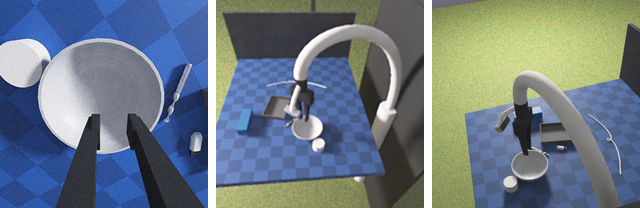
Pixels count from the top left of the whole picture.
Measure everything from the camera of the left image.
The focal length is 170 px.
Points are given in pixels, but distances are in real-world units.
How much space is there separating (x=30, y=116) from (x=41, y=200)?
0.17 metres

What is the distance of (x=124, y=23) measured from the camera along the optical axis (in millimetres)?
180

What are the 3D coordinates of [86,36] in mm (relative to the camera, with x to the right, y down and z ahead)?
(-19, -74, 185)

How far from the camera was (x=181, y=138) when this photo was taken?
0.24 meters

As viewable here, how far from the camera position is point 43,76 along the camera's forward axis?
0.16m

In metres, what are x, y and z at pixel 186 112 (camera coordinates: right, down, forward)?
(0.110, 0.011, 0.225)

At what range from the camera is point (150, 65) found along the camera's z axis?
160mm

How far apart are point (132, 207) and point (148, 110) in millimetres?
212

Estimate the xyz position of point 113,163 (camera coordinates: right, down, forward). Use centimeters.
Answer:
(1.4, 9.4, 26.3)

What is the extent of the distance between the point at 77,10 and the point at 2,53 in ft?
0.28

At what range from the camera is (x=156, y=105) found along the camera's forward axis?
0.605 ft

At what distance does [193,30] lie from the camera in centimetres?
18.3

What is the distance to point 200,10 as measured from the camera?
17.5 centimetres

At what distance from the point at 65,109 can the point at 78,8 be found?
11.3 cm

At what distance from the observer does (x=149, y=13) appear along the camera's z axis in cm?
17.6

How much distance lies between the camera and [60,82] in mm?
192

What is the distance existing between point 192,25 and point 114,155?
19.5cm
